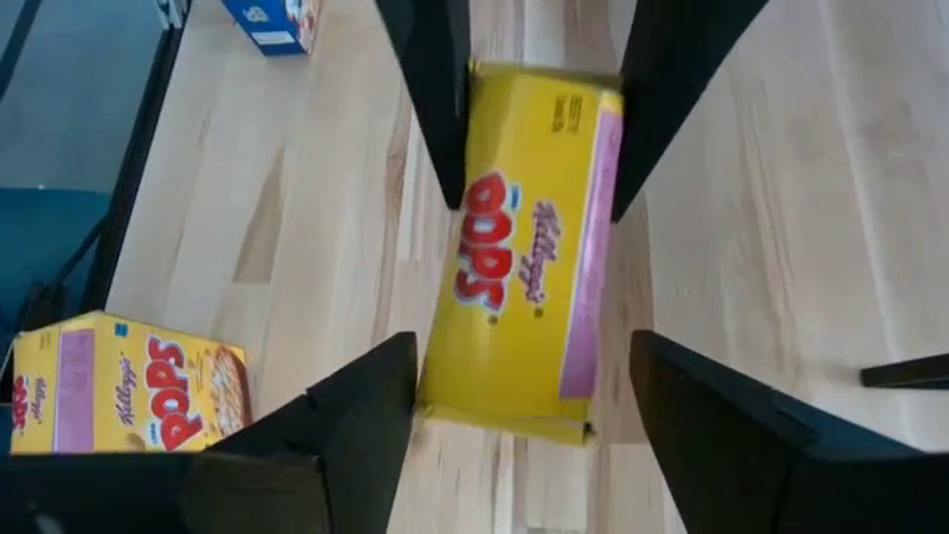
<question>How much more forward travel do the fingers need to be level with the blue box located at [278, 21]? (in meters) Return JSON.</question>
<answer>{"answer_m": 0.331}</answer>
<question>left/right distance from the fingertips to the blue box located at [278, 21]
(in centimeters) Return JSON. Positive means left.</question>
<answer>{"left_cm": 17.6}</answer>
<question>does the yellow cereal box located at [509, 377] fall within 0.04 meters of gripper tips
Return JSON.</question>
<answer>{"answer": true}</answer>
